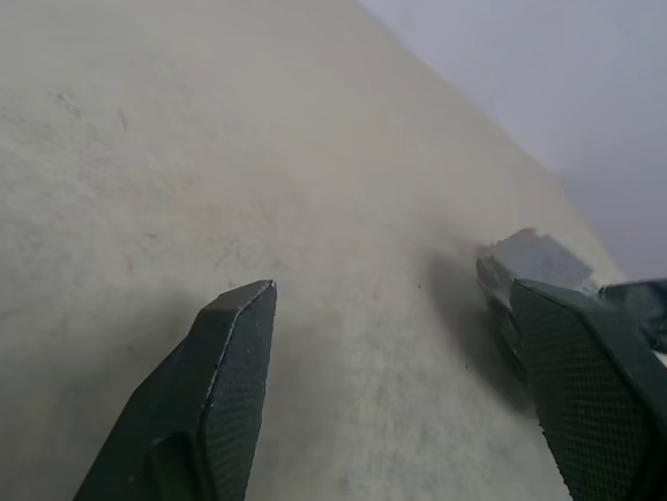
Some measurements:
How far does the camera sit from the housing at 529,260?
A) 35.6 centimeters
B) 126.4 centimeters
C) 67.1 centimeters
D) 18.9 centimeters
D)
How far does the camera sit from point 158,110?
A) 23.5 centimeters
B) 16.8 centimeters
B)
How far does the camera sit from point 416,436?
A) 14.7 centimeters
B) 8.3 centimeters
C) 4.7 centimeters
A)
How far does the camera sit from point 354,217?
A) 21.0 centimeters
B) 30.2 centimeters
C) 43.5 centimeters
A)
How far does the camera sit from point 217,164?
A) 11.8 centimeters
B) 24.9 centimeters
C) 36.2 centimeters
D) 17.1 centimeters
D)
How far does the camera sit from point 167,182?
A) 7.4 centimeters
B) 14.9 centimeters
B)
